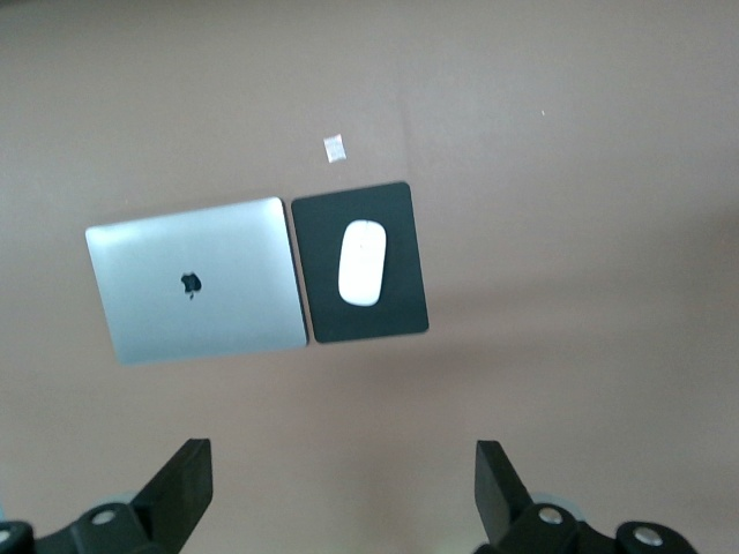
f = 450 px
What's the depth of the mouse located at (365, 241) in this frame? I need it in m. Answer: approximately 0.60 meters
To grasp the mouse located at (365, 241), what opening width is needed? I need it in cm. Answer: approximately 6 centimeters
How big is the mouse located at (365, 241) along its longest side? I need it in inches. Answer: approximately 5 inches
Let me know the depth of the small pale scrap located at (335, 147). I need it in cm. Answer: approximately 58 centimeters
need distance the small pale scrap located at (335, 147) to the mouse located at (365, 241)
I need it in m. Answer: approximately 0.13 meters
